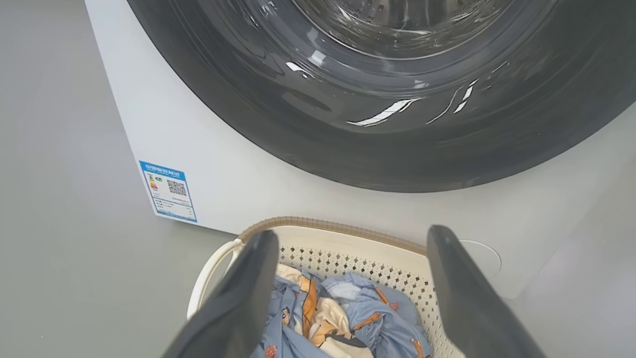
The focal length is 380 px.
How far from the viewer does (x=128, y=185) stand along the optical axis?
0.661 m

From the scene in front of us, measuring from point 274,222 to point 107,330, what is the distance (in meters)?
0.245

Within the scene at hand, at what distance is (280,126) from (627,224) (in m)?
0.693

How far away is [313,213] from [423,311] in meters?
0.188

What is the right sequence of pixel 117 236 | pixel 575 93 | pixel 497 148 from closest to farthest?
pixel 575 93 → pixel 497 148 → pixel 117 236

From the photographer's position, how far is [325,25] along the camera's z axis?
1.196 ft

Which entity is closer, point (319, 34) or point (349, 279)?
point (319, 34)

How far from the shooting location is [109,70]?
43.1 centimetres

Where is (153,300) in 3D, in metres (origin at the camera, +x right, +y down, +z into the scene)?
(-0.211, 0.157, 0.523)

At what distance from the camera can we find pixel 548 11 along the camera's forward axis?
0.263 m

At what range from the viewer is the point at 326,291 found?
0.480 meters

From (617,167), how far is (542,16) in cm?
17.8

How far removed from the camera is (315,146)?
0.380 m

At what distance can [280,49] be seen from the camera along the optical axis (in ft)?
1.173

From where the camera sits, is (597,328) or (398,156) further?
(597,328)

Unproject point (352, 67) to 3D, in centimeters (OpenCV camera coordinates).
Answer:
(3.4, -10.9, 37.1)

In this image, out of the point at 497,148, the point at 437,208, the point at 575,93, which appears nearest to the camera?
the point at 575,93

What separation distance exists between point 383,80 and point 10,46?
0.991m

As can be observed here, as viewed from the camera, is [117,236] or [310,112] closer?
[310,112]

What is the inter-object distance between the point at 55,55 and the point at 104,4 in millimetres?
709

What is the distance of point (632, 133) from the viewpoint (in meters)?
0.310

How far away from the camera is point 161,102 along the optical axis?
440mm

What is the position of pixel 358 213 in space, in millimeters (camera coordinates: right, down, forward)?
(52, 43, 480)
